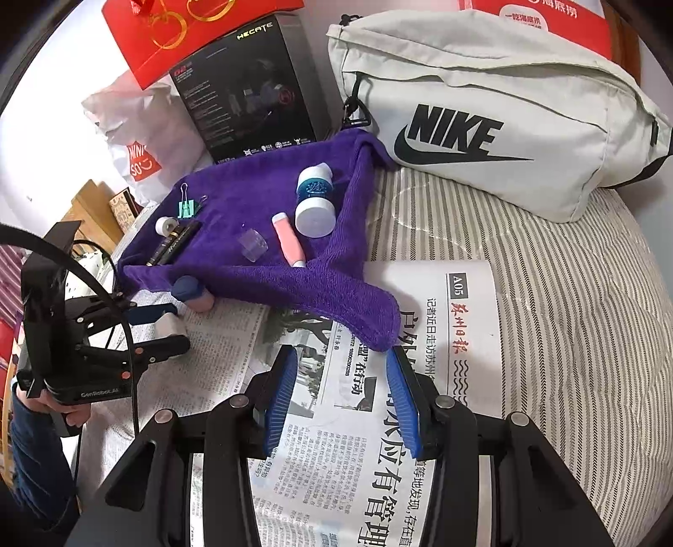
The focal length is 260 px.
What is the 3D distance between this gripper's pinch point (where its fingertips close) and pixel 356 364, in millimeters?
37

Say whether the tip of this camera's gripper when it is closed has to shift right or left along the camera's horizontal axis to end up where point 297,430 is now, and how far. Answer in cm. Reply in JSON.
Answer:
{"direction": "left", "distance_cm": 3.0}

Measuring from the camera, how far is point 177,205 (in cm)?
34.7

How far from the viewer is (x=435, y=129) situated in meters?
0.198

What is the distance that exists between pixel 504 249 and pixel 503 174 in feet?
0.237

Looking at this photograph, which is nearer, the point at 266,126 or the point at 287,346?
the point at 287,346

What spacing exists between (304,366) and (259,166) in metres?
0.285

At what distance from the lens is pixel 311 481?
0.121 metres

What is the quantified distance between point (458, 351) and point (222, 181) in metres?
0.385

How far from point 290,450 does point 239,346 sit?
0.091 m

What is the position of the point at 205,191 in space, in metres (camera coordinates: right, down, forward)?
(-0.222, -0.156, 0.356)

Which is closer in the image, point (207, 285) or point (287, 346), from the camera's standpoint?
point (287, 346)

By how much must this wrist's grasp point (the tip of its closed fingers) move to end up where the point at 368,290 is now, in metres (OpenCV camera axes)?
(0.014, -0.035, 0.027)

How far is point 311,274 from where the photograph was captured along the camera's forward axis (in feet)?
0.537

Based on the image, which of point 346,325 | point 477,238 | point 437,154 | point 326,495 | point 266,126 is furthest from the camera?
point 266,126

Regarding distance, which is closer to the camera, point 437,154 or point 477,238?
point 477,238

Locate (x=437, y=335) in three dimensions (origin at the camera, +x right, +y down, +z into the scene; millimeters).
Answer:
(60, 31, 157)

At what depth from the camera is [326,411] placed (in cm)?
14.9

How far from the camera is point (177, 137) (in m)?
0.328

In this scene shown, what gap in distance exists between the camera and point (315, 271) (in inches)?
6.42

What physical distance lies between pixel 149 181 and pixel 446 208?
1.636ft

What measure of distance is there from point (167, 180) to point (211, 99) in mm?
175

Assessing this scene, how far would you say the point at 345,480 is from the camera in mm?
119

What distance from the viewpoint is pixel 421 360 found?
0.498 feet

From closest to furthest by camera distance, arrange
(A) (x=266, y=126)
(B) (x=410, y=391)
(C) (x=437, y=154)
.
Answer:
(B) (x=410, y=391) < (C) (x=437, y=154) < (A) (x=266, y=126)

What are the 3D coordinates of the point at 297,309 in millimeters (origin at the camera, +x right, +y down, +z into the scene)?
(-35, 17, 196)

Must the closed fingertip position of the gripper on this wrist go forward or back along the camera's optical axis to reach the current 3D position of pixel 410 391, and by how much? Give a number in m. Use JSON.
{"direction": "back", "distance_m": 0.045}
